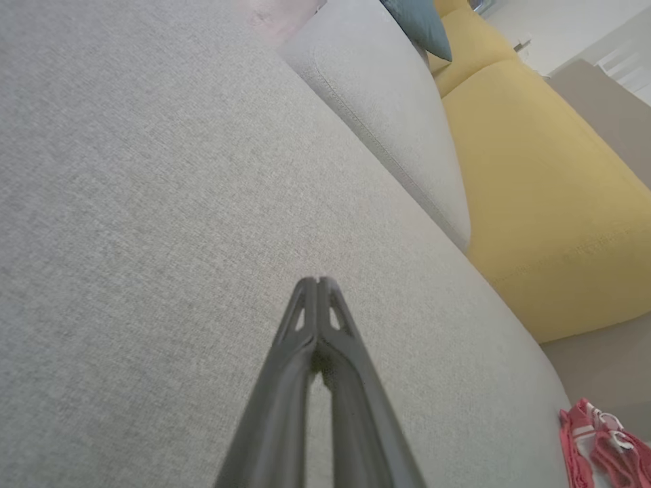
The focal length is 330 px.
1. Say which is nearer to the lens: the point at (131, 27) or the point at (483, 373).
Out of the point at (131, 27) and the point at (483, 373), closest to the camera is the point at (131, 27).
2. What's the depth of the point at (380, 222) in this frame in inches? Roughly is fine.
From the viewpoint of this photo, the point at (380, 222) is 13 inches away.
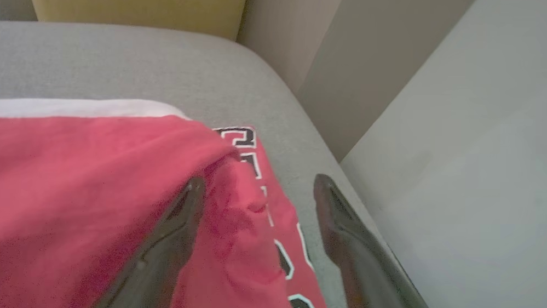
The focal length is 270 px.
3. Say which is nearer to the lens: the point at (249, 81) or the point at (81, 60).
Out of the point at (249, 81) and the point at (81, 60), closest to the camera is the point at (81, 60).
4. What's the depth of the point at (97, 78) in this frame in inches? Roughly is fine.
From the viewpoint of this photo, the point at (97, 78) is 9 inches away.
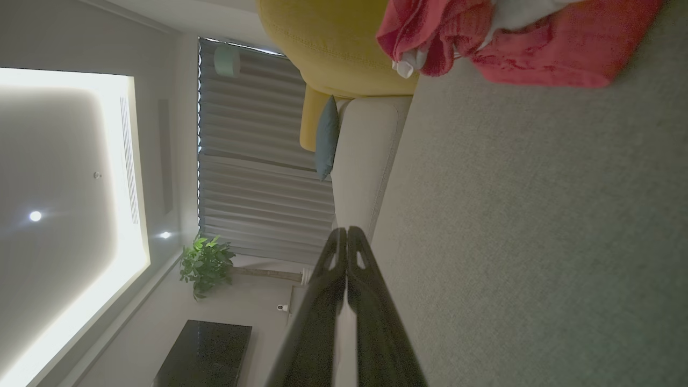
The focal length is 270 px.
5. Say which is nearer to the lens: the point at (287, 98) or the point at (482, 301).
Out of the point at (287, 98) and the point at (482, 301), closest to the camera is the point at (482, 301).
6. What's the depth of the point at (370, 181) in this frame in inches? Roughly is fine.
From the viewpoint of this photo, the point at (370, 181) is 27 inches away.
